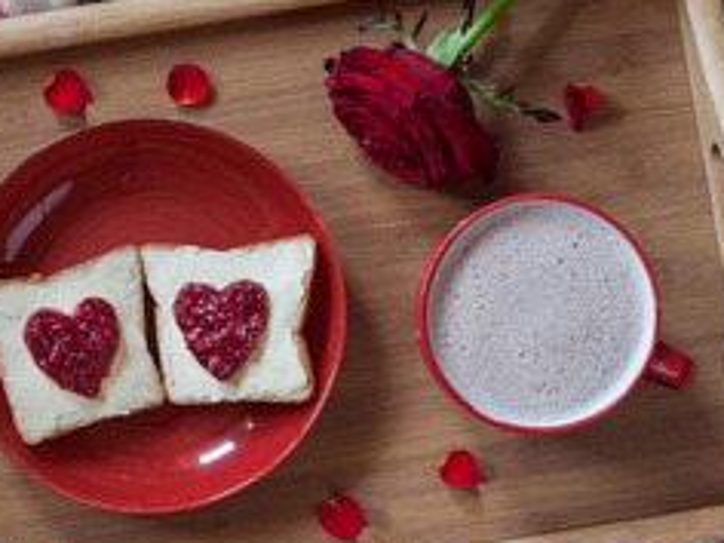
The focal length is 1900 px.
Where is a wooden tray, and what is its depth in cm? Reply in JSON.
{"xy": [375, 237], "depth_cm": 89.4}
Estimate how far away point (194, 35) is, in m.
0.892
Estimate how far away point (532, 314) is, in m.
0.864
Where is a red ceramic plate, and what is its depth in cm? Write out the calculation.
Position in the image: (111, 216)
Edge pixels: (121, 124), (173, 510)
Span in pixels = √((173 - 121)² + (510 - 124)²) = 389 px
True span ≈ 18.5 cm
Distance = focal length × true span / span in pixels = 1900 × 18.5 / 389 = 90.4 cm
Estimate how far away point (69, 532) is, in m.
0.897
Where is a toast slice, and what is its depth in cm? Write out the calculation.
Position in the image: (72, 345)
Edge pixels: (65, 434), (72, 268)
Span in pixels = √((72 - 65)² + (434 - 268)²) = 166 px
True span ≈ 7.7 cm
Distance = focal length × true span / span in pixels = 1900 × 7.7 / 166 = 88.1 cm
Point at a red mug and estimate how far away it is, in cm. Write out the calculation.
Position in the image: (544, 314)
Edge pixels: (424, 274), (694, 369)
Span in pixels = √((694 - 424)² + (369 - 274)²) = 286 px
True span ≈ 13.1 cm
Distance = focal length × true span / span in pixels = 1900 × 13.1 / 286 = 87.0 cm
